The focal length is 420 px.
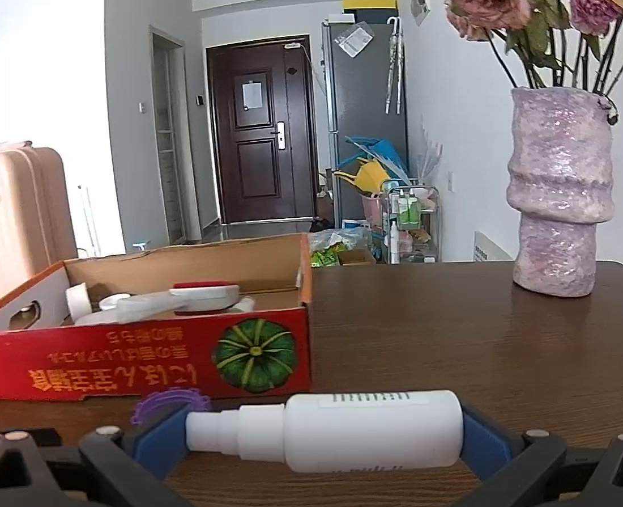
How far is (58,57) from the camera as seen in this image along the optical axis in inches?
93.51

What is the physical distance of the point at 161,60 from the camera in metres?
3.52

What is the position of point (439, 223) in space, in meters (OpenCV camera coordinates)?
(0.617, -0.153, 1.989)

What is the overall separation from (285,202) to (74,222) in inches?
100.64

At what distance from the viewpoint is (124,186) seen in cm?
278.1

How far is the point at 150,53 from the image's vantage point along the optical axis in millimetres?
3117

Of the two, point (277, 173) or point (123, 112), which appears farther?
point (277, 173)

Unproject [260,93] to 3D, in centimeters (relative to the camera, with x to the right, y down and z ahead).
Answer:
(-57.0, -180.5, 449.8)

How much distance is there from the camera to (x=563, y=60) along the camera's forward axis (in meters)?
0.36

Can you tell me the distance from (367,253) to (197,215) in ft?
7.26

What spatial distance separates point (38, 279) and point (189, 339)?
0.29 meters

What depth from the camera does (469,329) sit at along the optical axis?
378mm

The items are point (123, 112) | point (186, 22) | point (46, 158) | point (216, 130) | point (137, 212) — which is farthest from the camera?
point (216, 130)

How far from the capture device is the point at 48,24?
2300 millimetres

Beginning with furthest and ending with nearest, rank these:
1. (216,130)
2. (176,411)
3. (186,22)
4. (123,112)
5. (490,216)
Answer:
1. (216,130)
2. (186,22)
3. (123,112)
4. (490,216)
5. (176,411)

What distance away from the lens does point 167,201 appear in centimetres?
364.6

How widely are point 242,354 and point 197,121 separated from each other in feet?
14.21

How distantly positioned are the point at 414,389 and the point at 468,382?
44 mm

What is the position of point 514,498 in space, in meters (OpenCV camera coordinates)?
(0.035, 0.041, 0.057)

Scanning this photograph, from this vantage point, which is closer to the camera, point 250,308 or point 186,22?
point 250,308

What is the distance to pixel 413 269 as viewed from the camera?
564 millimetres

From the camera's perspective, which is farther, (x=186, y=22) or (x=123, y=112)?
(x=186, y=22)

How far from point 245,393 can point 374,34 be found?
2.95 m
